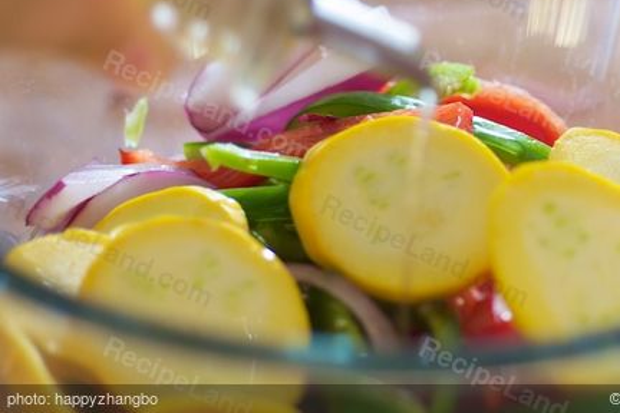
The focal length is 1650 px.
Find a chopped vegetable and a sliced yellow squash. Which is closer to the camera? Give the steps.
Chopped vegetable: at (481, 126), depth ≈ 40.6 cm
Sliced yellow squash: at (195, 303), depth ≈ 33.2 cm
Comparison: 33.2 < 40.6
Answer: sliced yellow squash
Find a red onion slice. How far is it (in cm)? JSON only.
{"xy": [273, 102], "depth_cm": 42.6}
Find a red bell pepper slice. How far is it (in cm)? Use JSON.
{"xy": [335, 126], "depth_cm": 41.5}
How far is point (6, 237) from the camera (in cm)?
40.6
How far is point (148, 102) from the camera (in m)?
0.452
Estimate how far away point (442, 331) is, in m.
0.346
